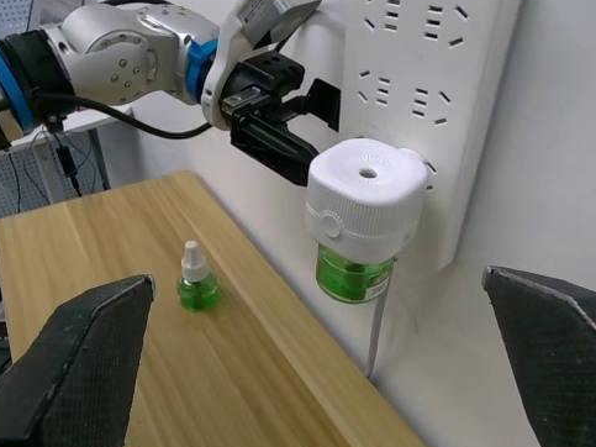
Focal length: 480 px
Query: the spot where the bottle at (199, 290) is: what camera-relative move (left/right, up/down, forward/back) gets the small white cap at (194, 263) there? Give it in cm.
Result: Right by 0 cm, down by 3 cm, forward by 2 cm.
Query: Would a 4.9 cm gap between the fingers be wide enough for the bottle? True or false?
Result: True.
